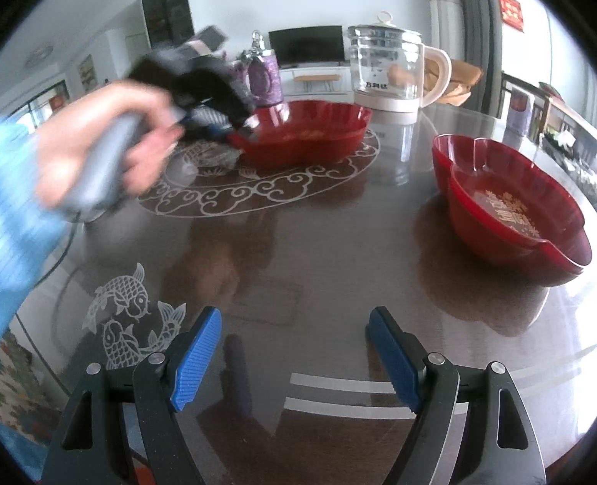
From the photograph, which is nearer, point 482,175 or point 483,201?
point 483,201

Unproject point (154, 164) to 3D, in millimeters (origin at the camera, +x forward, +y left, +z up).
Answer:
(142, 104, 57)

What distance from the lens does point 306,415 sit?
0.296 ft

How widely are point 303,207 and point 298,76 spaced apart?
280.6 centimetres

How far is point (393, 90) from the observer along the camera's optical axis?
0.358 metres

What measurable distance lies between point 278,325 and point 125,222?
218 mm

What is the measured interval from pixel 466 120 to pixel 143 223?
0.623 metres

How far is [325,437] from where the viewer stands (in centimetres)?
8.1

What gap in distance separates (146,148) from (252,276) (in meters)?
0.118

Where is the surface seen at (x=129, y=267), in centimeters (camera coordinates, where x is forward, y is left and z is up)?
(16.8, 14.7, -2.1)

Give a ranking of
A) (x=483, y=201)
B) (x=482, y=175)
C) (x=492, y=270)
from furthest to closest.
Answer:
1. (x=482, y=175)
2. (x=483, y=201)
3. (x=492, y=270)

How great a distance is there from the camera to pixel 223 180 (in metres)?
0.245

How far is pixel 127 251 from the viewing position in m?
0.183

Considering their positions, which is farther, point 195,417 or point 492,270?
point 492,270

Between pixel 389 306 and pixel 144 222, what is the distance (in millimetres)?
237

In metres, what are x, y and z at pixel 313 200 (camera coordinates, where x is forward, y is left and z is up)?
(0.201, -0.013, 0.036)

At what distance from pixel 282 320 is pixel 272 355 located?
0.071 feet

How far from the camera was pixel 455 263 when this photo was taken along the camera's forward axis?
0.140m

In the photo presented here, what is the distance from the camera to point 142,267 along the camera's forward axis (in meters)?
0.167

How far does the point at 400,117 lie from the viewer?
0.366 meters

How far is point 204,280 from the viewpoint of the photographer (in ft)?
0.501

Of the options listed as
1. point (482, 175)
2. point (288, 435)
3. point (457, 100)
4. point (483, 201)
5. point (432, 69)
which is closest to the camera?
point (288, 435)

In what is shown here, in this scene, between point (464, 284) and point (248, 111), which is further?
point (248, 111)
